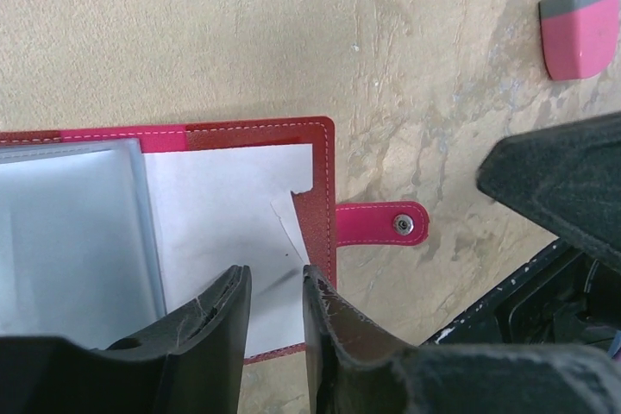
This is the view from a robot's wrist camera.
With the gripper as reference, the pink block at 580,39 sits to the right.
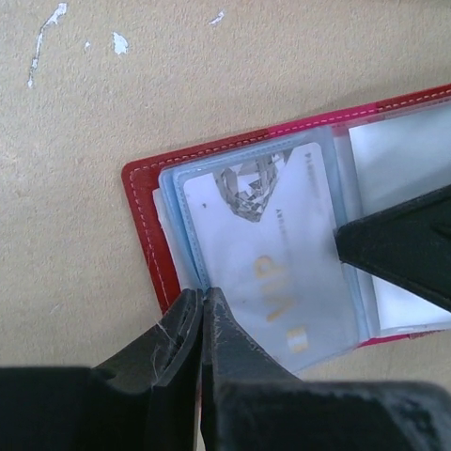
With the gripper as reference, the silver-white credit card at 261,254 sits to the right.
